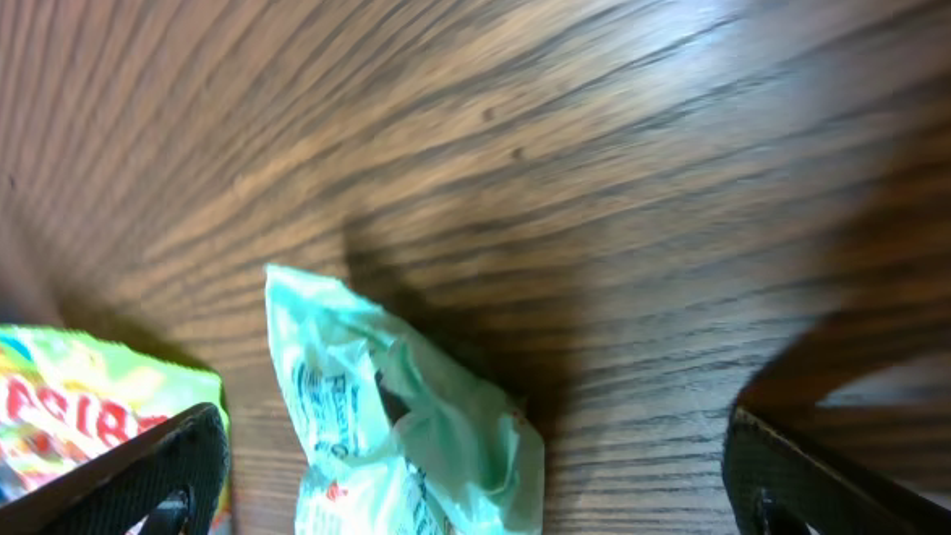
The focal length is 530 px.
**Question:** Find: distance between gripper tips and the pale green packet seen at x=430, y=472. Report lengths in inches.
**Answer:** Roughly 0.5 inches

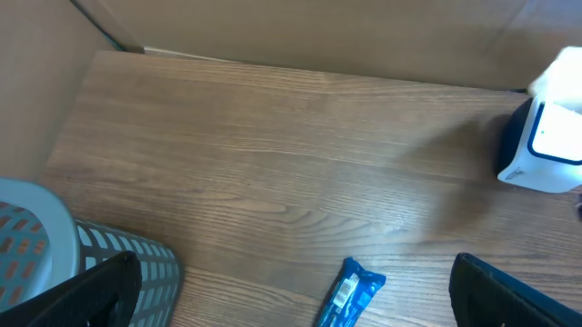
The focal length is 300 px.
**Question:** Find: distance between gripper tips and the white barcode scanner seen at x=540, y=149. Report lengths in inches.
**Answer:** Roughly 17.6 inches

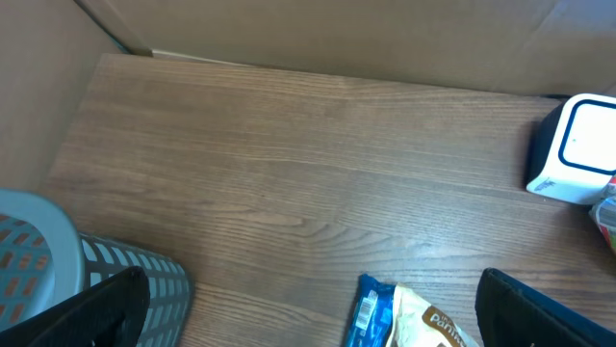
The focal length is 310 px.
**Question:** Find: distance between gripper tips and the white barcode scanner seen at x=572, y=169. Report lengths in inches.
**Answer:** Roughly 17.5 inches

